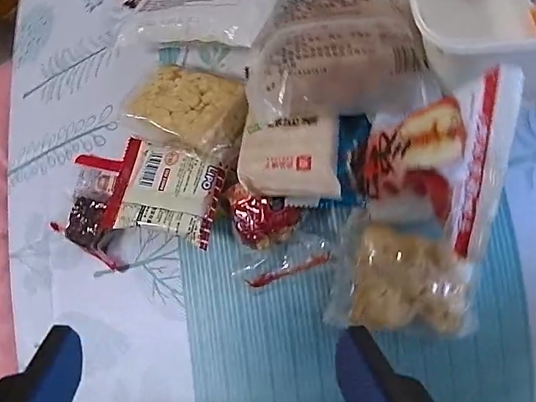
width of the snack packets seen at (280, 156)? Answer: Probably around 2.4 in.
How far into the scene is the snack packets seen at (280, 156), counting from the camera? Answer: It's 10.6 in away.
